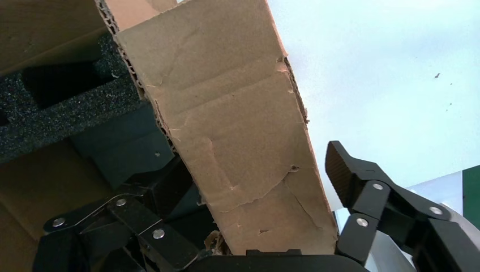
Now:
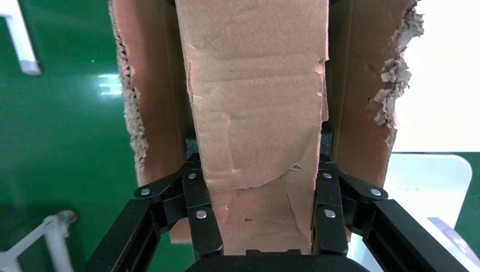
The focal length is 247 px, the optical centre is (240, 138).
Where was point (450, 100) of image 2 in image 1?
[363, 144]
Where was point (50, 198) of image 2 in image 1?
out of view
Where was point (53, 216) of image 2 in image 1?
out of view
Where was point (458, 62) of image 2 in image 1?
[352, 103]
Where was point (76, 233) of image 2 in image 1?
out of view
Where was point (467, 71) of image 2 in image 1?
[368, 109]
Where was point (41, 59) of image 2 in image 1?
out of view
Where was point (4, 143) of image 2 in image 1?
out of view
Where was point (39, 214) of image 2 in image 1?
out of view
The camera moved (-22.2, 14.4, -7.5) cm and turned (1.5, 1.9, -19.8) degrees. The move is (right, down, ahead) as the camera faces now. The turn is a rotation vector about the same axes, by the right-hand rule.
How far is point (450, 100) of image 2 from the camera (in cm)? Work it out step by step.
Same point in image 1: (363, 144)
Lens distortion: small
Corrected for the turn = (363, 144) rotated by (-1.5, -1.9, 19.8) degrees = (343, 190)
Parallax in x = 343 − 450 = -107 px
Pixels from centre = 343 − 240 = 103 px
Depth = (focal length × move right − pixels from centre × move ahead) / parallax = (247 × (-22.2) − 103 × (-7.5)) / (-107) = (-5483.4 − (-772.5)) / (-107) = -4710.9 / (-107) = 44.0 cm
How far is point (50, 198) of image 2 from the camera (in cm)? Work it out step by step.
Same point in image 1: out of view, so can't triangulate
Depth by eye ≈ 136.5 cm
